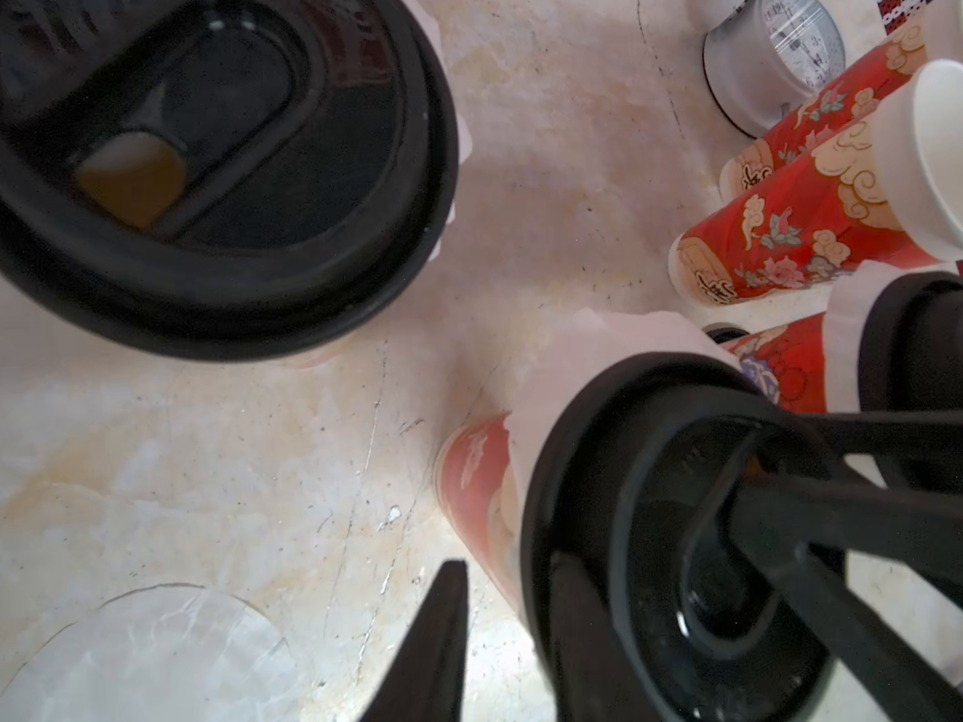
In gripper-forward terms, how far away is the black lid at [235, 44] from the tips, in centimetres? Tell me briefly. 3 centimetres or so.
Moving forward 30 centimetres along where it's aimed, does the hand stay short of the small clock? Yes.
how much to nudge the hand left or right for the small clock
(in centimetres) Tell me briefly. Maybe 22 centimetres to the right.
Which way should you move, and how far in each direction, so you point directly at the black lid at [235, 44], in centimetres? Tell me briefly. Roughly 5 centimetres to the left and 9 centimetres up.
